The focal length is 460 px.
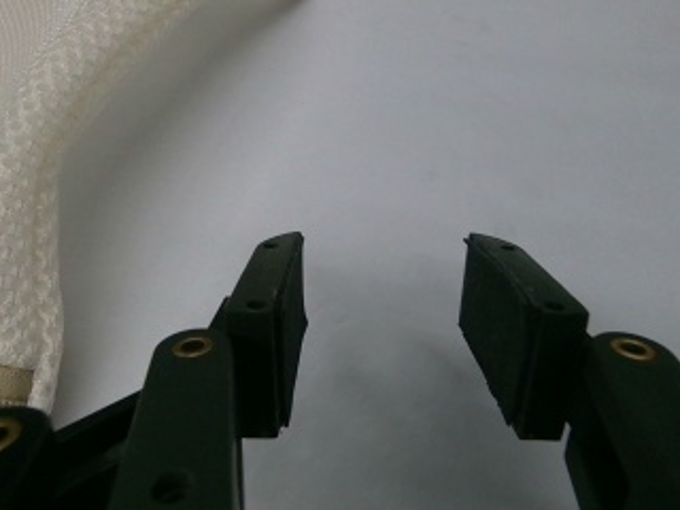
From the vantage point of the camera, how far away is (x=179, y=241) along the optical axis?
151 millimetres

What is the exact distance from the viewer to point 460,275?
0.437ft

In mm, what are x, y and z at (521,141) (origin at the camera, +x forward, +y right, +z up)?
(160, 63, 40)

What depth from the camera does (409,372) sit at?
0.118 m

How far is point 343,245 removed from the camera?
0.143 meters

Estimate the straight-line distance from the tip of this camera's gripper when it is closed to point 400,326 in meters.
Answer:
0.020

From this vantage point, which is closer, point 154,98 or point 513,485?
point 513,485

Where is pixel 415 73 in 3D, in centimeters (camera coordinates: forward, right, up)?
(18.7, 3.1, 7.4)

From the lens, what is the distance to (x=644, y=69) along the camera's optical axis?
0.175 m

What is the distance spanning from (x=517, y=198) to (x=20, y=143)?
0.472 feet

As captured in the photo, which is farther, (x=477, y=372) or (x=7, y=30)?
(x=7, y=30)

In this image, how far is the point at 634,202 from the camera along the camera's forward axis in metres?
0.141

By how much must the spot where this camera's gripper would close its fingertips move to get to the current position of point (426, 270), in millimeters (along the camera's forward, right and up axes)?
(22, 15, 2)

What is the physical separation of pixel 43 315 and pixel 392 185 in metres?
0.108

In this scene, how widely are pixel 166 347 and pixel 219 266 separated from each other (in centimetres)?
7.6

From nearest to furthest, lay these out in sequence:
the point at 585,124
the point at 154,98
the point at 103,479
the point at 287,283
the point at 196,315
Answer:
the point at 103,479
the point at 287,283
the point at 196,315
the point at 585,124
the point at 154,98

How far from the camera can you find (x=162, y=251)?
5.87 inches

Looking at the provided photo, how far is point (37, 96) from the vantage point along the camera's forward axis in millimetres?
128

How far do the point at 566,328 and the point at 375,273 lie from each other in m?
0.070

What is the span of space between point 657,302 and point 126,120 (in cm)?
19.8

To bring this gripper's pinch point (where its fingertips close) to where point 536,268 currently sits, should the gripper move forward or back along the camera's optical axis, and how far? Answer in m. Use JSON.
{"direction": "back", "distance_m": 0.027}

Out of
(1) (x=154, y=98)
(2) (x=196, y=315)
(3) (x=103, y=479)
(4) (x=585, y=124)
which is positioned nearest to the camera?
(3) (x=103, y=479)

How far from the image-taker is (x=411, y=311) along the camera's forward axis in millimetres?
128

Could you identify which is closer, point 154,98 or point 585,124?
point 585,124

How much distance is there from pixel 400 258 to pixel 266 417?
0.073 metres

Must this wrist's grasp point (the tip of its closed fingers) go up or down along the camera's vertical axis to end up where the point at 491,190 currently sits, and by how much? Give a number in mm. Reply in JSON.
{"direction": "up", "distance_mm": 27}

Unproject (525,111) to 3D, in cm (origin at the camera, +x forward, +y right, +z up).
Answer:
(16.8, 6.8, 5.3)
